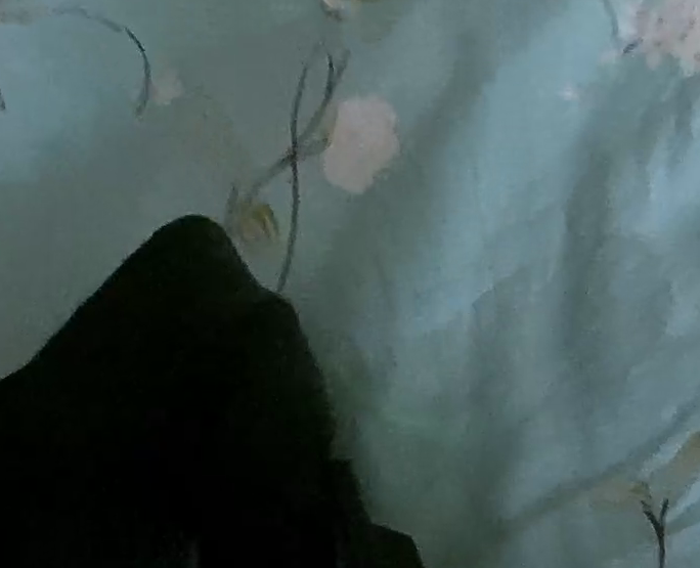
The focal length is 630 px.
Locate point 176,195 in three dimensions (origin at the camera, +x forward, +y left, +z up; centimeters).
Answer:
(22.1, 6.2, 3.2)

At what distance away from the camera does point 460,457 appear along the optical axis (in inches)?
6.06

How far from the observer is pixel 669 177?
0.557 ft

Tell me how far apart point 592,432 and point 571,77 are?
0.119 m

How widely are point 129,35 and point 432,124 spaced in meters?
0.153

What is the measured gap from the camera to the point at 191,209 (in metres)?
0.214

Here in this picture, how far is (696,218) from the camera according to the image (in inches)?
6.35

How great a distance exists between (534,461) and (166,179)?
0.162m

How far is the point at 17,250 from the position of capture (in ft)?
0.718

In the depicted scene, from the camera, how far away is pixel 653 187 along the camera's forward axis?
0.170m

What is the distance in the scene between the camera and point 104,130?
0.810ft

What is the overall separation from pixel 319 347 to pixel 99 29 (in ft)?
0.637

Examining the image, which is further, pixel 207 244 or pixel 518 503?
pixel 207 244

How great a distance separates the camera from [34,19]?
0.258 metres

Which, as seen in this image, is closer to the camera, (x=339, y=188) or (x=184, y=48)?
(x=339, y=188)

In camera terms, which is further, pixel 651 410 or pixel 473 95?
pixel 473 95

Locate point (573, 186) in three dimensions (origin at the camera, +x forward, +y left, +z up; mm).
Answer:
(178, -67, 29)

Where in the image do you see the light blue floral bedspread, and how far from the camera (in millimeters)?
(626,308), 157 millimeters
